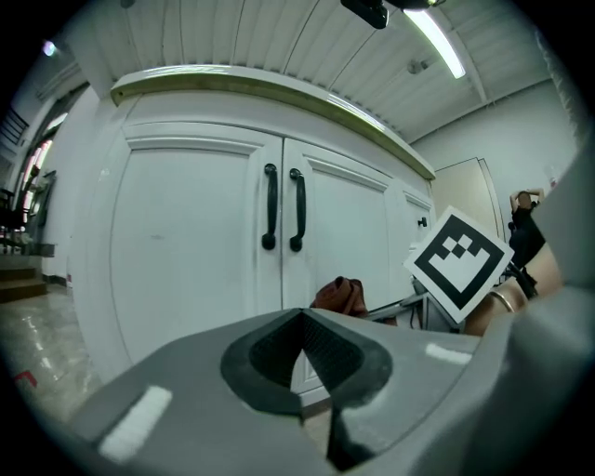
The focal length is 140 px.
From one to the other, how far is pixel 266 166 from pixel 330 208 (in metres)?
0.120

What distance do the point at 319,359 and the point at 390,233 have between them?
0.974ft

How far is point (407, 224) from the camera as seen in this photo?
1.030ft

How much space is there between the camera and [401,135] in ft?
6.864

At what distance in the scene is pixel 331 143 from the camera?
9.50 inches

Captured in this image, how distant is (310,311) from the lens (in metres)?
0.100

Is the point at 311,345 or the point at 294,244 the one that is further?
the point at 294,244

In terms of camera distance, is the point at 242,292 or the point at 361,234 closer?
the point at 242,292

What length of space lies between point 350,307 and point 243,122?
1.025ft

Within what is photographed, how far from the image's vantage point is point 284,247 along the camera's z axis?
18.8 centimetres

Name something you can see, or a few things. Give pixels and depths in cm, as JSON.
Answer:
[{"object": "cloth", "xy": [339, 296], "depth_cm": 15.6}, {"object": "handles", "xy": [272, 206], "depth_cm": 16.4}]

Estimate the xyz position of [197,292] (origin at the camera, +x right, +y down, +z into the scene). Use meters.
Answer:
(-0.123, 0.066, 0.143)

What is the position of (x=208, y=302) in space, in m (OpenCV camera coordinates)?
(-0.110, 0.079, 0.147)

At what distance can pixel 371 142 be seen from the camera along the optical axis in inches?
11.73

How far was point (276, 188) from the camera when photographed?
16.8 centimetres

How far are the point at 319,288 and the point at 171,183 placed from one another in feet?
0.839

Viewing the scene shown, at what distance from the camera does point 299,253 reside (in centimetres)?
19.5

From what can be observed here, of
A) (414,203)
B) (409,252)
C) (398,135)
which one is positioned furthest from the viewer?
(398,135)
